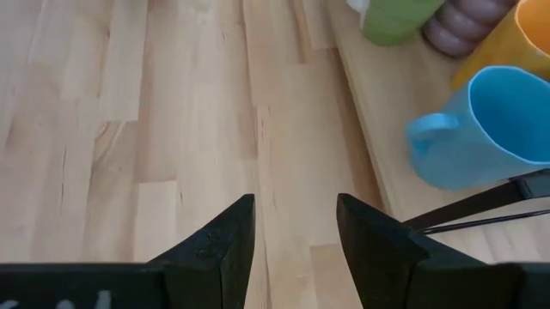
Measured at the fingertips, my distance to the orange mug at pixel <514, 46> is 11.1 inches.
Along the tool axis, the blue mug at pixel <479, 142> sits beyond the tool tip by 4.1 inches.
The left-right offset of the blue mug at pixel <479, 142> with respect to the end effector is 5.7 inches to the right.
